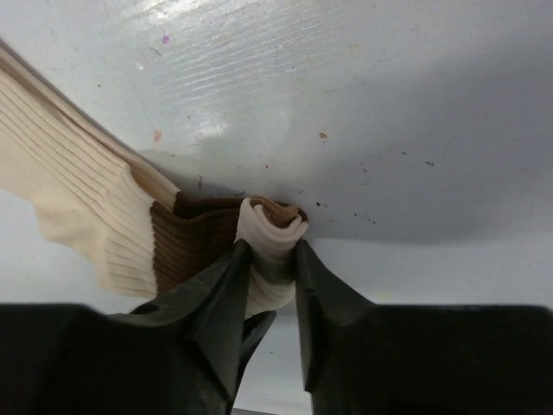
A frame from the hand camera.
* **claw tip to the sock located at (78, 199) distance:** 10.7 centimeters
